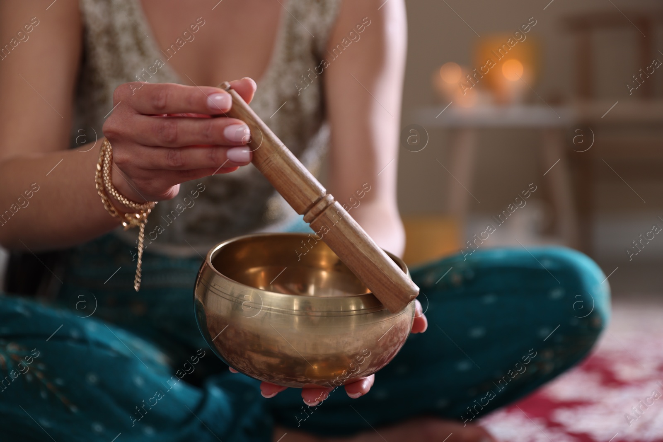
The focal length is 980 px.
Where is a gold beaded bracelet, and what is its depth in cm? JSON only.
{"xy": [111, 208], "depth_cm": 64.3}
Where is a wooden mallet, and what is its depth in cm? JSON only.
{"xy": [323, 211], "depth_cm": 55.2}
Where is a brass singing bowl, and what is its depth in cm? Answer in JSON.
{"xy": [293, 312], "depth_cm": 54.2}
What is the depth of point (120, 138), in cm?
57.5
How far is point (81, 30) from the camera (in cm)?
88.4
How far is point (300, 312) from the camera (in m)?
0.543
